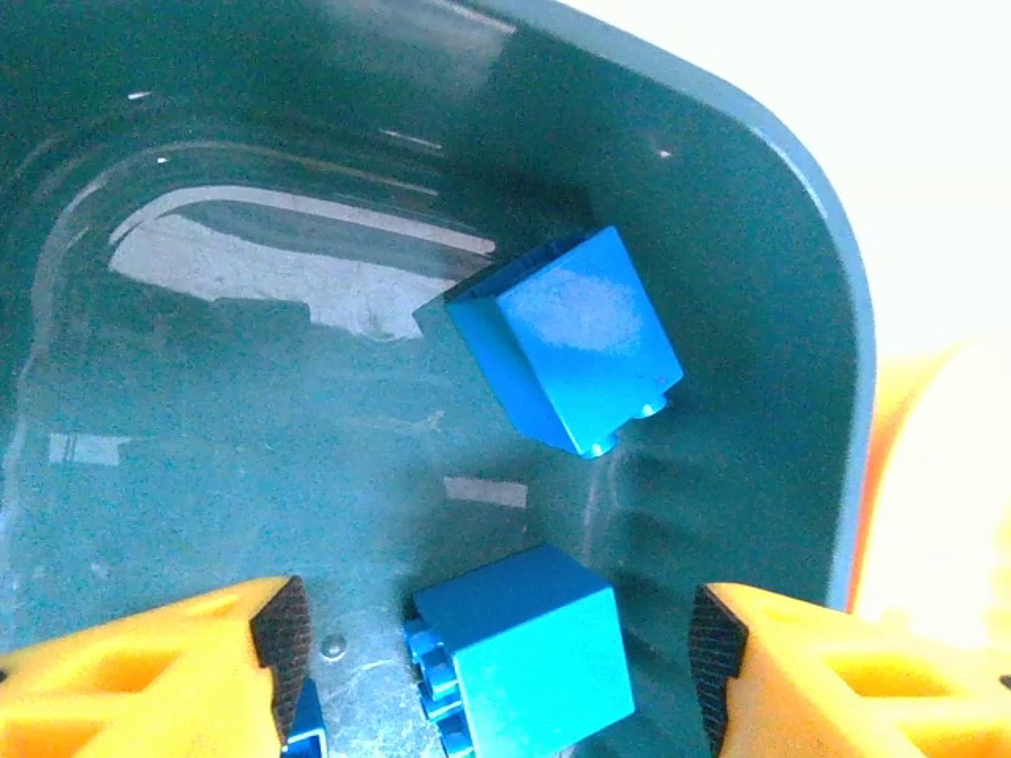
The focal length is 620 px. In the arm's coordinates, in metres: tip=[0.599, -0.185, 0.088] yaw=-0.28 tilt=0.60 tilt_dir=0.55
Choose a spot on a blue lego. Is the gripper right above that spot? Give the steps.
Blue lego: at (514, 640)
Where the gripper would land: (393, 521)
Offset right in the image ≈ 0.017 m
Offset up in the image ≈ -0.019 m
Image right, in the arm's axes = (cos(yaw), sin(yaw)) = (cos(-0.28), sin(-0.28)) = (0.961, -0.276)
Image up, in the arm's axes = (-sin(yaw), cos(yaw)) = (0.276, 0.961)
Move = offset right × image right + offset up × image up = 0.017 × (0.961, -0.276) + (-0.019) × (0.276, 0.961) = (0.011, -0.023) m
New position = tip + move = (0.599, -0.185) + (0.011, -0.023) = (0.610, -0.208) m
Distance to move = √(0.011² + (-0.023)²) = 0.025 m
Lined up (within 0.02 m)? 0.025 ≥ 0.02, so no
